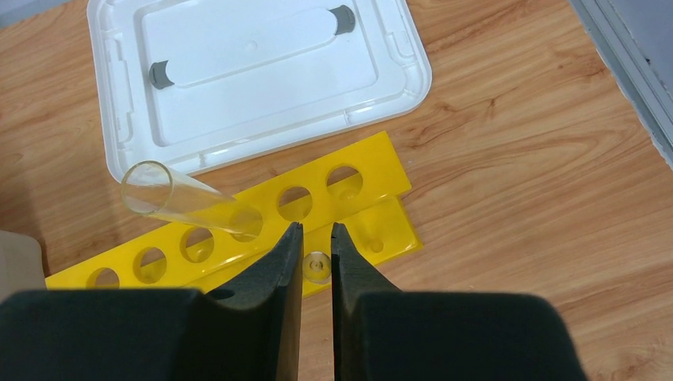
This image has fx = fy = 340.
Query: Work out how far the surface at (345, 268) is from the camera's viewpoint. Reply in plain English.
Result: The camera sees the surface at (345, 268) at a depth of 9.3 cm.
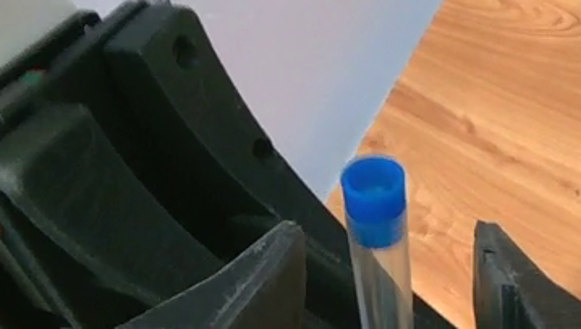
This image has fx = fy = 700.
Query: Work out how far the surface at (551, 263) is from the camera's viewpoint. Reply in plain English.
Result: The camera sees the surface at (551, 263) at a depth of 47.5 cm.
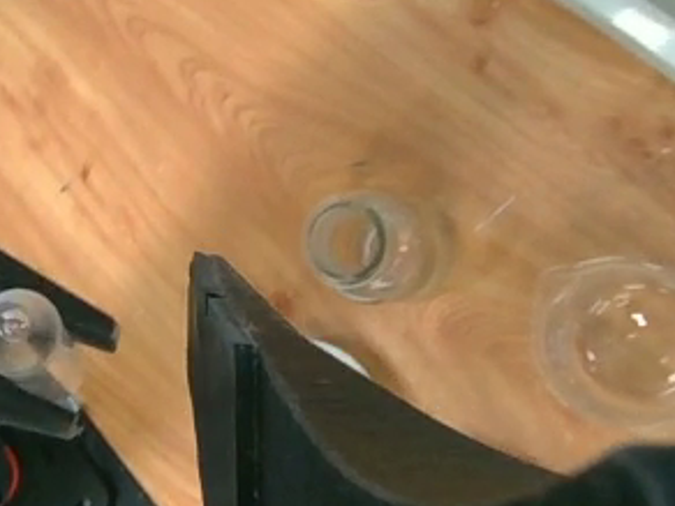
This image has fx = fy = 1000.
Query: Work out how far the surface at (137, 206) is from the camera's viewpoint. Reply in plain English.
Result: The camera sees the surface at (137, 206) at a depth of 50.7 cm.
